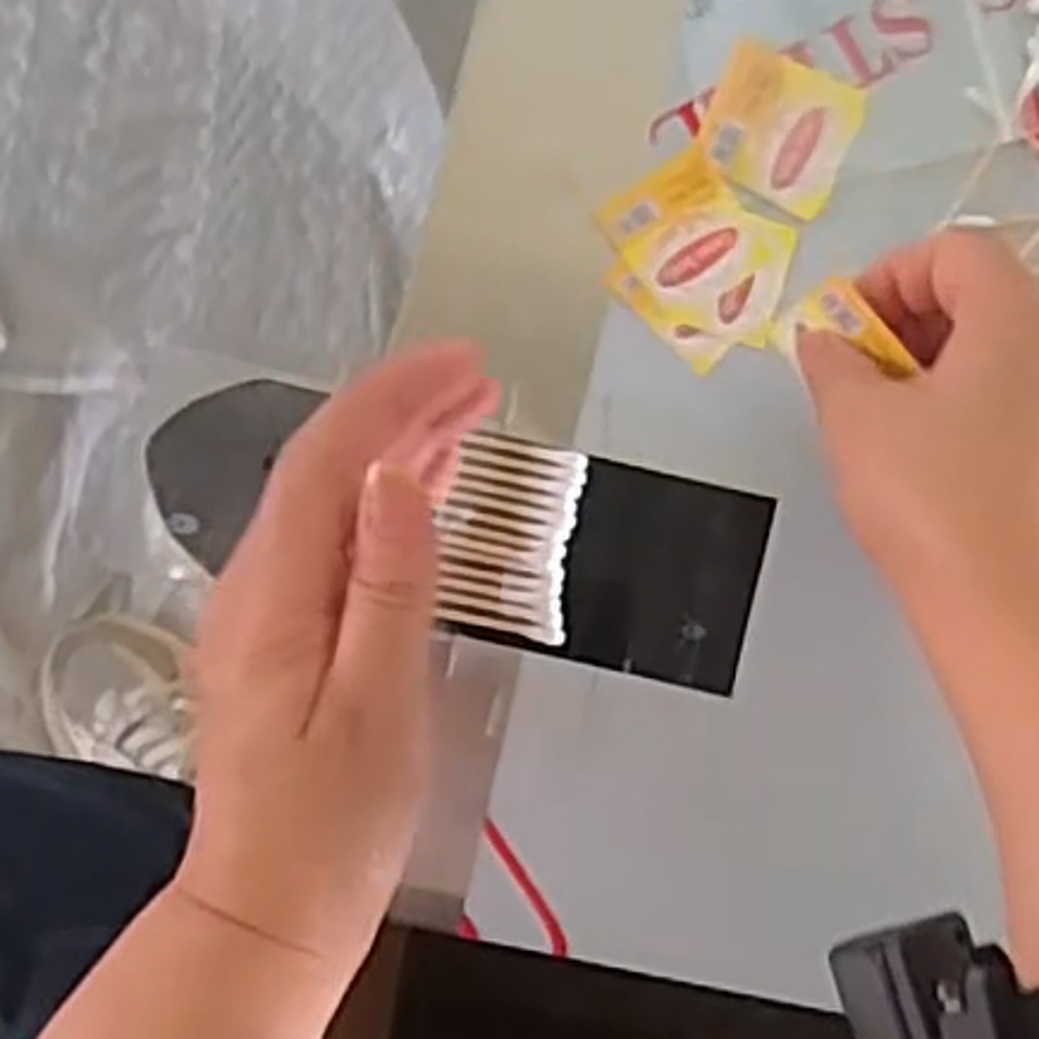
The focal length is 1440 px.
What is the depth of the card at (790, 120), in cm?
45.2
